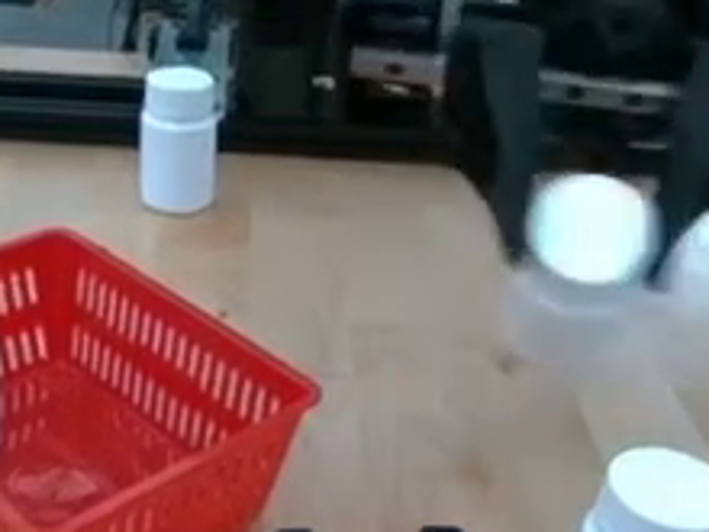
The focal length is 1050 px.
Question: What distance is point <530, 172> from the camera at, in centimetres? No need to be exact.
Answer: 32 centimetres.

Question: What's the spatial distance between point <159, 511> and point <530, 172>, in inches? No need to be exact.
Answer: 6 inches

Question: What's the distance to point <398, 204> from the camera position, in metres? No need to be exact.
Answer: Point <398, 204> sits about 0.61 metres away.

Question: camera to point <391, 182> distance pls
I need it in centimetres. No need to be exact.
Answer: About 64 centimetres from the camera.

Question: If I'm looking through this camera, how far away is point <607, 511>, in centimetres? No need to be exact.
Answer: About 29 centimetres.

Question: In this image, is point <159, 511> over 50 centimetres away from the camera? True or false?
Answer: False

